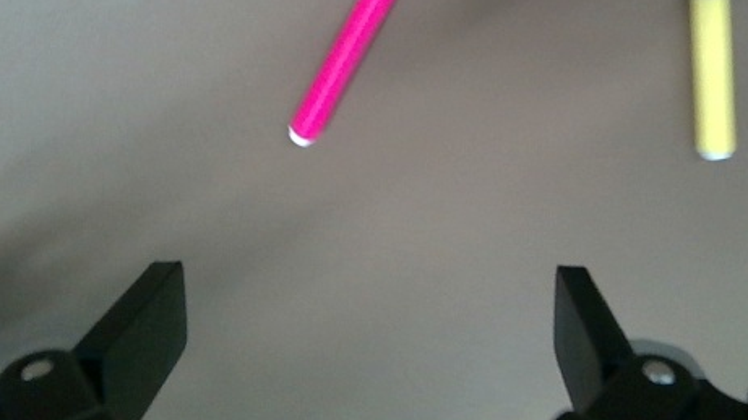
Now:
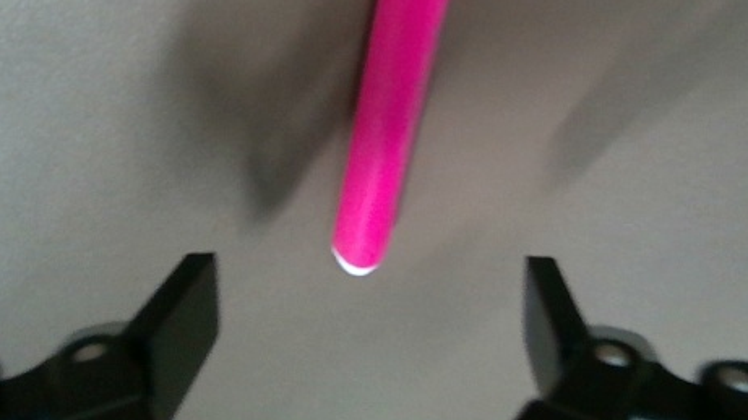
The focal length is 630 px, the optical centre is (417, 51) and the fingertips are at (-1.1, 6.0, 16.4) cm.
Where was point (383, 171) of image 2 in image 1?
[335, 81]
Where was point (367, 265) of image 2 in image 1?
[311, 138]
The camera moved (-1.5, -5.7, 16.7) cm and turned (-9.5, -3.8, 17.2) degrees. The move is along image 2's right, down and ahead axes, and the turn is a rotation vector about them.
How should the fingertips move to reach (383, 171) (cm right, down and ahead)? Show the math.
Same point in image 1: (335, 81)
Lens distortion: small
Without the rotation = (335, 81) rotated by (9.5, 3.8, -17.2) degrees = (373, -5)
Shift in y = -5 − 171 = -176 px
Pixels from centre = -5 − 51 = -56 px
Depth = (focal length × move down − pixels from centre × move ahead) ÷ shift = (630 × (-5.7) − (-56) × 16.7) ÷ (-176) = (-3591 − (-935.2)) ÷ (-176) = -2655.8 ÷ (-176) = 15.1 cm
Right of the camera = (x − centre x) × depth ÷ focal length = (383 − 417) × 15.1 ÷ 630 = -0.8 cm
Down from the camera = (y − centre y) × depth ÷ focal length = (171 − 51) × 15.1 ÷ 630 = 2.9 cm
Offset = (right, down, depth) − fingertips = (-0.8, 2.9, 15.1) − (-1.1, 6.0, 16.4) = (0.3, -3.1, -1.3) cm
If I closed now, would that point be between the fingertips? no
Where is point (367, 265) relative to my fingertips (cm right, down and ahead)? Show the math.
Same point in image 1: (311, 138)
Lens distortion: small
Without the rotation = (311, 138) rotated by (9.5, 3.8, -17.2) degrees = (368, 55)
Shift in y = 55 − 265 = -210 px
Pixels from centre = 55 − 51 = 4 px
Depth = (focal length × move down − pixels from centre × move ahead) ÷ shift = (630 × (-5.7) − 4 × 16.7) ÷ (-210) = (-3591 − 66.8) ÷ (-210) = -3657.8 ÷ (-210) = 17.4 cm
Right of the camera = (x − centre x) × depth ÷ focal length = (367 − 417) × 17.4 ÷ 630 = -1.4 cm
Down from the camera = (y − centre y) × depth ÷ focal length = (265 − 51) × 17.4 ÷ 630 = 5.9 cm
Offset = (right, down, depth) − fingertips = (-1.4, 5.9, 17.4) − (-1.1, 6.0, 16.4) = (-0.3, -0.1, 1.0) cm
If I closed now, would that point be between the fingertips? maybe
